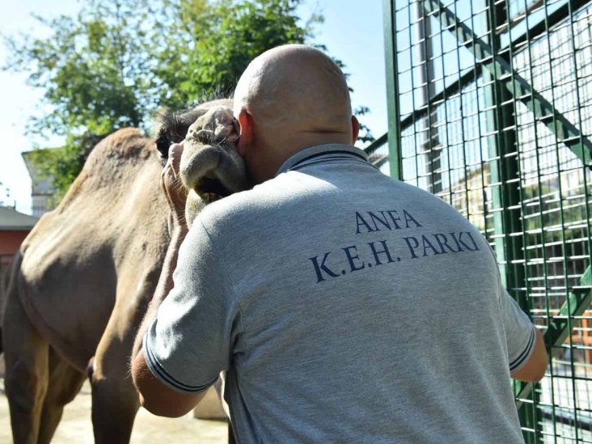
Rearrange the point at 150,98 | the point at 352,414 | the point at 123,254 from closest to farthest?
the point at 352,414 < the point at 123,254 < the point at 150,98

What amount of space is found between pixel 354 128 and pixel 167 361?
75 centimetres

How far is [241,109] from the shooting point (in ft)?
4.77

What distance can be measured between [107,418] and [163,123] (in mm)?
1313

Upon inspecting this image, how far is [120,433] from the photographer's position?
2.79 m

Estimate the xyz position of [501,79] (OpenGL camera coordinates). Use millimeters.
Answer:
(892, 618, -2770)

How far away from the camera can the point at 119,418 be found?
9.06 ft

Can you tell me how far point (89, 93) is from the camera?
1898 cm

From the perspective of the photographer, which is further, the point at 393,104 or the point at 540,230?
the point at 393,104

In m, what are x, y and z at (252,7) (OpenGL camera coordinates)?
(-0.50, 2.48, -7.29)

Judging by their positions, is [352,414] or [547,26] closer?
[352,414]

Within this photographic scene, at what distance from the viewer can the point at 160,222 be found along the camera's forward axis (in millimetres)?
2986

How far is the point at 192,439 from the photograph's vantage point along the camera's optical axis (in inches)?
258

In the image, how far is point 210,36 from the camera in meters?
8.51

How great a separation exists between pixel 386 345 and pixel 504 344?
36cm

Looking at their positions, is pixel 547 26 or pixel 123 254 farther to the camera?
pixel 123 254

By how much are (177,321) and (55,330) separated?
278 cm

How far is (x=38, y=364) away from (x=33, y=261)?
26.6 inches

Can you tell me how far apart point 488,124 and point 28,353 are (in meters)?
3.16

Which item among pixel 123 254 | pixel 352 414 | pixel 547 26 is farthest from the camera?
pixel 123 254

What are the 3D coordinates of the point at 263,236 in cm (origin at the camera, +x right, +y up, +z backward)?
(-6, -3, -120)

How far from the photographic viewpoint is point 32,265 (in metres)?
4.04

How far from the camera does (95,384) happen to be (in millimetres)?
2772
